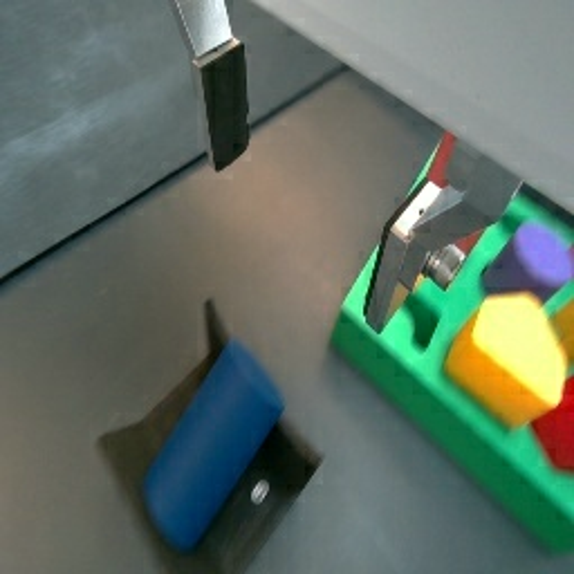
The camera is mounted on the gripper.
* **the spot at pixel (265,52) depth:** 468 millimetres
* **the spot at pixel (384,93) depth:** 538 millimetres
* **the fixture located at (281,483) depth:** 280 millimetres
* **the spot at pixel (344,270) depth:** 387 millimetres
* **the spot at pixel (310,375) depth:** 330 millimetres
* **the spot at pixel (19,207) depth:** 328 millimetres
